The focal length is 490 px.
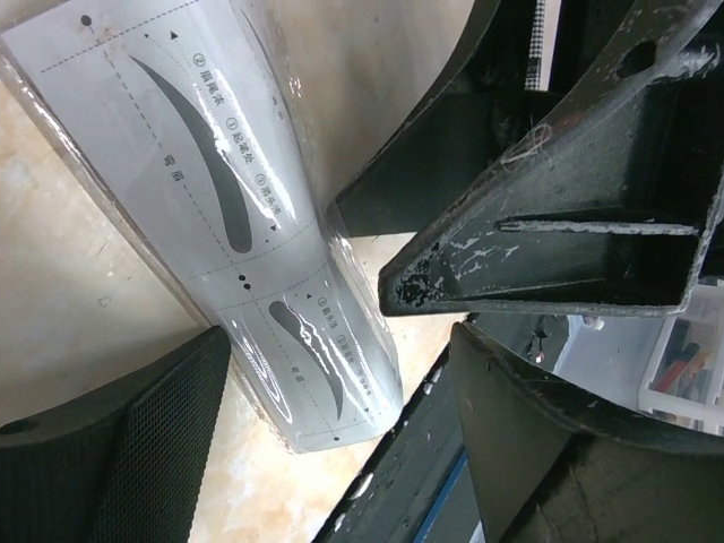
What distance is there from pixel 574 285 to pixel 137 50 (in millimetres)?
126

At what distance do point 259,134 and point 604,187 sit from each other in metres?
0.090

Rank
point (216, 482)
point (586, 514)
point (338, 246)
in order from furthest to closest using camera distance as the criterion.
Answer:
point (338, 246)
point (216, 482)
point (586, 514)

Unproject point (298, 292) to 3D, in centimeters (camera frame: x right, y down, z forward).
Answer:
(-1.9, 0.6, 14.4)

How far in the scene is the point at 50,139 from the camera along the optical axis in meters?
0.107

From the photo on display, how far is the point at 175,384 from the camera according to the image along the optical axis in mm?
102

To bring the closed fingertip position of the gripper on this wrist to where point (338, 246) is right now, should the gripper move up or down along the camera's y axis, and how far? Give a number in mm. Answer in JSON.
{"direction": "up", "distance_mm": 29}

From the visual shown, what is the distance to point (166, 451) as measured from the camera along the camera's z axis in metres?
0.096

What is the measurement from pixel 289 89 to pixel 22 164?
82mm

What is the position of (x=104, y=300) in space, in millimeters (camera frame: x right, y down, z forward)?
(-66, 7, 121)

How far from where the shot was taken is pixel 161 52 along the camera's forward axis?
0.107m

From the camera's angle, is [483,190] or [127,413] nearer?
[127,413]

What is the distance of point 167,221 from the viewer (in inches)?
4.91

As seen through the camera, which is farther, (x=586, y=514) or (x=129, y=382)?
(x=129, y=382)

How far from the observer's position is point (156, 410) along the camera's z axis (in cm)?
9.1

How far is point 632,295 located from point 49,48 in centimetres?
15.7

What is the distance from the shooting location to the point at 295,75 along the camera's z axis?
0.520ft

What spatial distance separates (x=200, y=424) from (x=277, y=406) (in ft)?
0.141

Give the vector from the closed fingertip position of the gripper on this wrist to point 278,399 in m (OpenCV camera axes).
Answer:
(-0.019, 0.023, 0.011)

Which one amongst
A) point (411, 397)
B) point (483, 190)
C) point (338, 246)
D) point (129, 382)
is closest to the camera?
point (129, 382)

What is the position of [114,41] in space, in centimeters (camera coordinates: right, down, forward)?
(-5.5, -5.1, 10.5)

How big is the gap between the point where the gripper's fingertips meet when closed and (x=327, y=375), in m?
0.018

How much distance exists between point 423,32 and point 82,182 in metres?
0.156

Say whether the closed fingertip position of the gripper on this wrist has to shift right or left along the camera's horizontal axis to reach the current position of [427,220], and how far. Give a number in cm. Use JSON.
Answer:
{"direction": "right", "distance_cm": 3.3}

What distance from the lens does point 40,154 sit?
10.5 centimetres

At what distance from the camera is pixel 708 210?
0.123 metres
